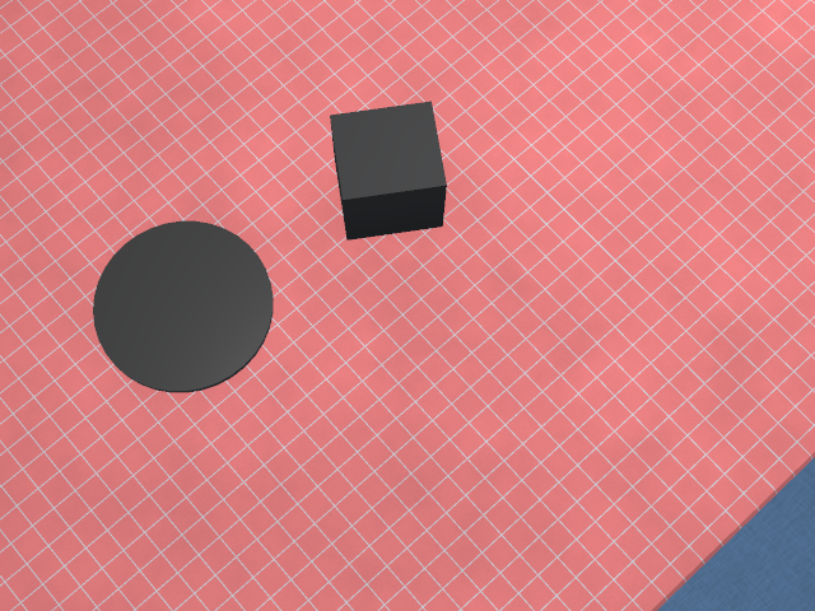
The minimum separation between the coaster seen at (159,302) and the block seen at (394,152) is 45 millimetres.
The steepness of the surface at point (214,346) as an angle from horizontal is 0 deg.
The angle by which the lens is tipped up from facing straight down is 18 deg.
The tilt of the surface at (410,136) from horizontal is 0 deg.
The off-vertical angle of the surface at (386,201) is 0 deg.
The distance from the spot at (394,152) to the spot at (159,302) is 144 millimetres.
